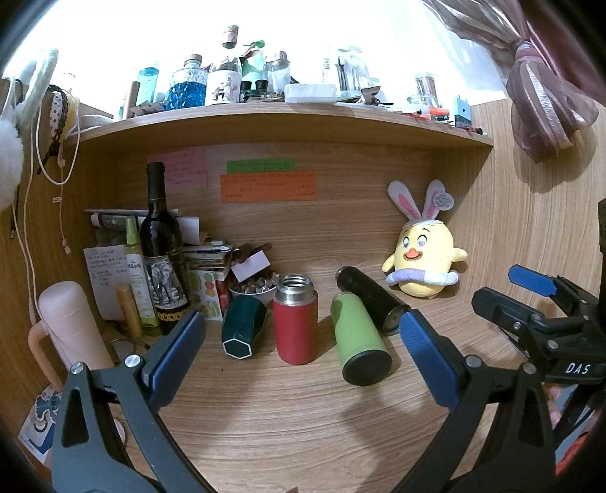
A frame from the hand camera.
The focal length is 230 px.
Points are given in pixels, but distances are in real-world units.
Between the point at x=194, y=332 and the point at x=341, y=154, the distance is 20 in.
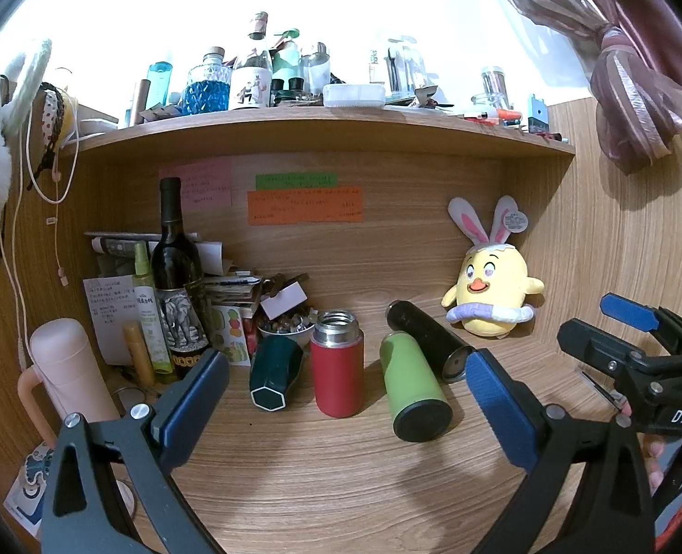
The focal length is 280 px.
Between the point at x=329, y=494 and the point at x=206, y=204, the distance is 19 in.
